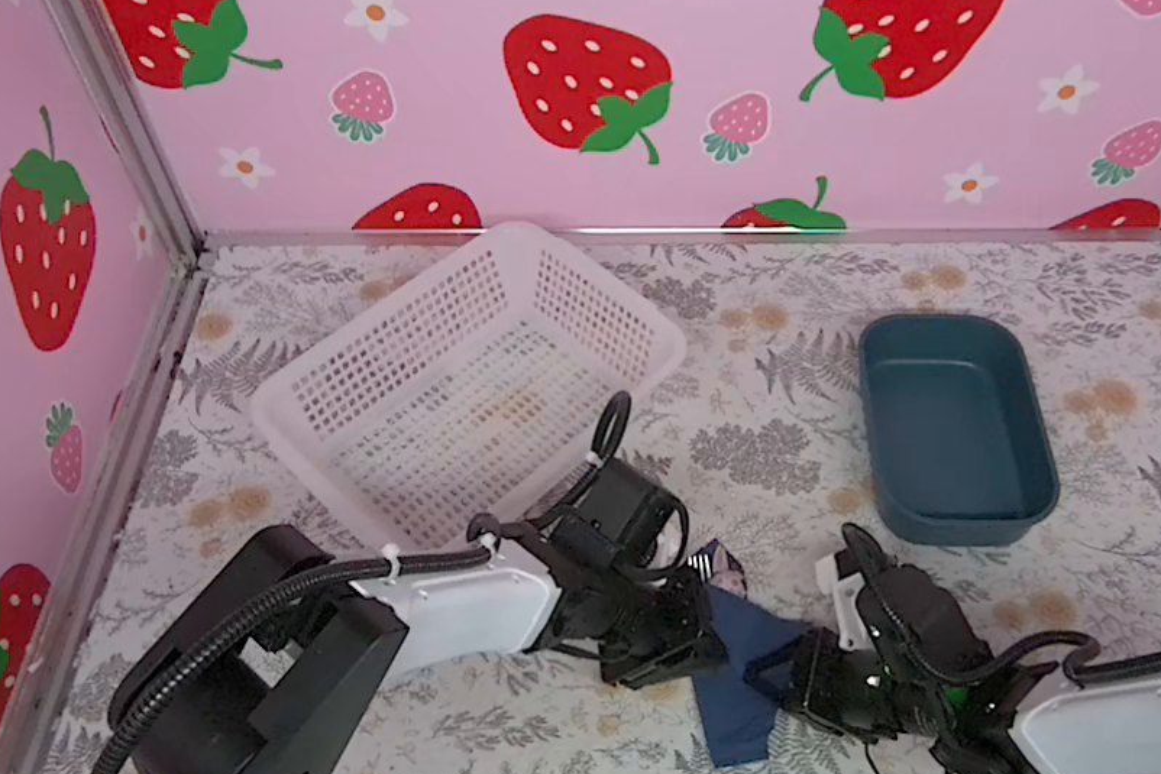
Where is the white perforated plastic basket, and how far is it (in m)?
(453, 407), 1.079 m
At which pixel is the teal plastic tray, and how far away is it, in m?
(951, 410), 1.084 m
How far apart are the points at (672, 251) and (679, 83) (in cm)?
20.2
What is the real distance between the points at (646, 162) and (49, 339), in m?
0.63
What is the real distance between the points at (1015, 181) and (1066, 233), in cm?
11.4
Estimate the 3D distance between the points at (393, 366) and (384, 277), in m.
0.18
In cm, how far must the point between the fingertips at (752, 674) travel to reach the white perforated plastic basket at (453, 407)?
40.0
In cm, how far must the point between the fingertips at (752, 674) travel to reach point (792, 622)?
6.1
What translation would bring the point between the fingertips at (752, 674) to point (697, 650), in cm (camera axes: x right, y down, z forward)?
-5.1, -4.5, -8.0
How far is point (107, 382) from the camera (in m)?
1.15
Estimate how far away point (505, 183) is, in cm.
122.3
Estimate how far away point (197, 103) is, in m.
1.13
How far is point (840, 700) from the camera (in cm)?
80.2
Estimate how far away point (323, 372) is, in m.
1.01
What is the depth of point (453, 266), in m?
1.08
